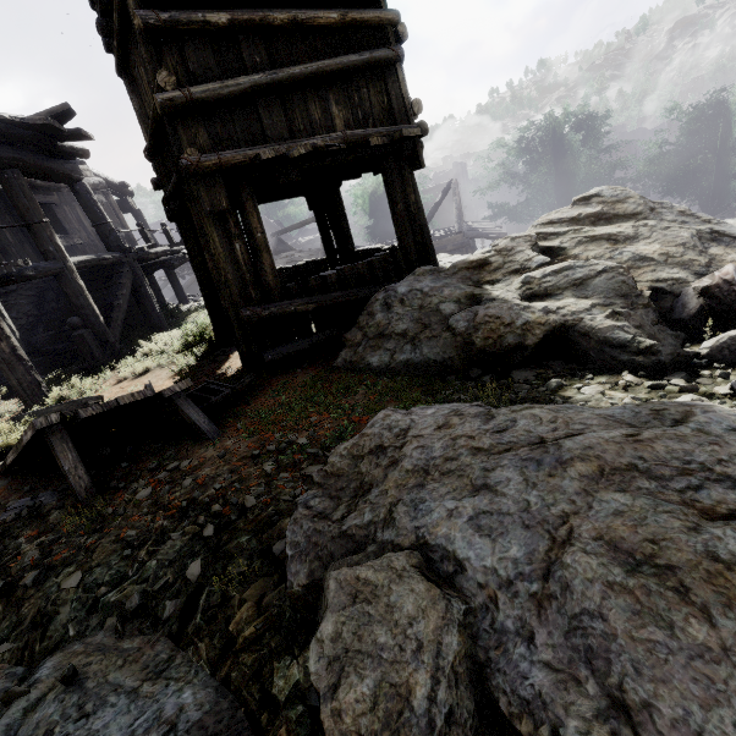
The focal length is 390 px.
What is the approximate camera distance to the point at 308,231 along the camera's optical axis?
59.7 m

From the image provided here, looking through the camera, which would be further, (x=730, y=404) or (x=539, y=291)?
(x=539, y=291)

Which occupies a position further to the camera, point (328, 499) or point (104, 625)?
point (104, 625)

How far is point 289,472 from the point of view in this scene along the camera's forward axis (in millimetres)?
3319

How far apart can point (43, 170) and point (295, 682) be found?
11.4 metres

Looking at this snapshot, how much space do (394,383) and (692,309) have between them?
3.05 metres

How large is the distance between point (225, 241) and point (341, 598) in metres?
5.21

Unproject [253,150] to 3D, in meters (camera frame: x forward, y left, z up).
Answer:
(5.26, 1.51, 2.87)

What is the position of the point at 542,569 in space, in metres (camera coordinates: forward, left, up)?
(1.25, -0.56, -0.65)

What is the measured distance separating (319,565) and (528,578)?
97 cm

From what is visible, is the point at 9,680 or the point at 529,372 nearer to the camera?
the point at 9,680

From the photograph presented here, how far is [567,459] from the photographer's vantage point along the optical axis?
1.51 metres

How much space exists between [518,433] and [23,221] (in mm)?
10651

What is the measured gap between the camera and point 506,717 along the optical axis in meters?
1.01

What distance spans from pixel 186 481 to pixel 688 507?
3596 mm

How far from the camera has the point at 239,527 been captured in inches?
112

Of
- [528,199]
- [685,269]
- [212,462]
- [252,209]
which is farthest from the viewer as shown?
[528,199]

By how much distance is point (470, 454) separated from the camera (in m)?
1.82

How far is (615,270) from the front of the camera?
4121mm

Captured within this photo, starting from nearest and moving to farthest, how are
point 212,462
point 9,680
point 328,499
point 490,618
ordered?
point 490,618 → point 328,499 → point 9,680 → point 212,462

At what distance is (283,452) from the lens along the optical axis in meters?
3.61

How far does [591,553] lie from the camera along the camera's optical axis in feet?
3.99

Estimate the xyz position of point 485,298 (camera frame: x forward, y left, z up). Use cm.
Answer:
(463, -140, 81)
